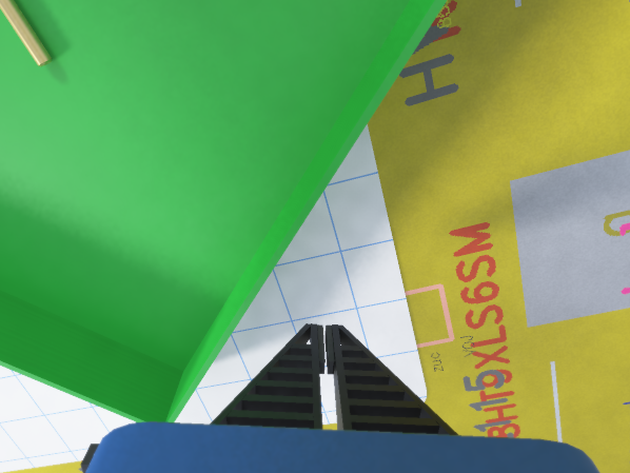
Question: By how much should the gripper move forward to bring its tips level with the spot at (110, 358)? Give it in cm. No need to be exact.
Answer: 2cm.

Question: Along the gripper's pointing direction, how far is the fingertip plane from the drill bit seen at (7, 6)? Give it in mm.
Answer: 20mm.

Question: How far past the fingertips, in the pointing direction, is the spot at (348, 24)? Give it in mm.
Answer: 22mm.

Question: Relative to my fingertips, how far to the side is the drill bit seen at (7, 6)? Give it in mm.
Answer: Left 92mm.

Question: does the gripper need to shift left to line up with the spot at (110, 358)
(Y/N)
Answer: Y.

